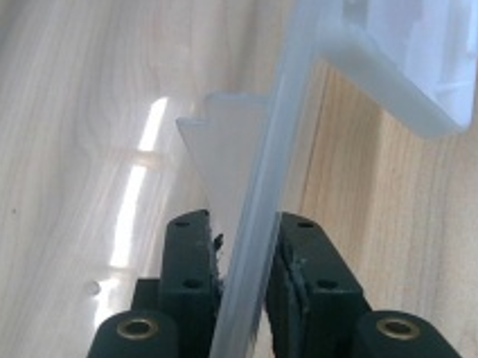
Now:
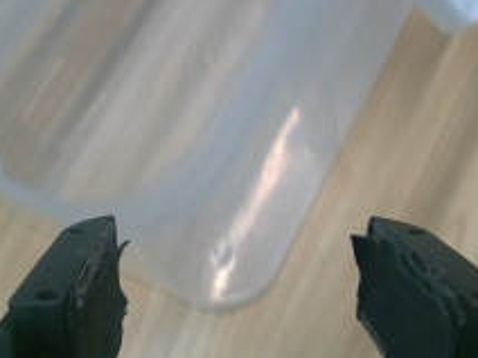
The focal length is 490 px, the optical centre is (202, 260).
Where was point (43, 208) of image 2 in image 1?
out of view
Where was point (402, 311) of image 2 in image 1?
on the gripper
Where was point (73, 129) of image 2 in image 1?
out of view
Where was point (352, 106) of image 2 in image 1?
[294, 194]
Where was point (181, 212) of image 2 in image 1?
out of view
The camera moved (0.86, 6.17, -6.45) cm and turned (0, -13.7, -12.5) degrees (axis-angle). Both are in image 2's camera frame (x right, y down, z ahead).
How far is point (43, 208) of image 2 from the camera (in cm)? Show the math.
Same point in image 1: out of view, so can't triangulate
Depth ≈ 27.4 cm
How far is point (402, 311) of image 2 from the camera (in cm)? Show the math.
Same point in image 1: it moves with the camera, so can't triangulate
Depth ≈ 9.1 cm
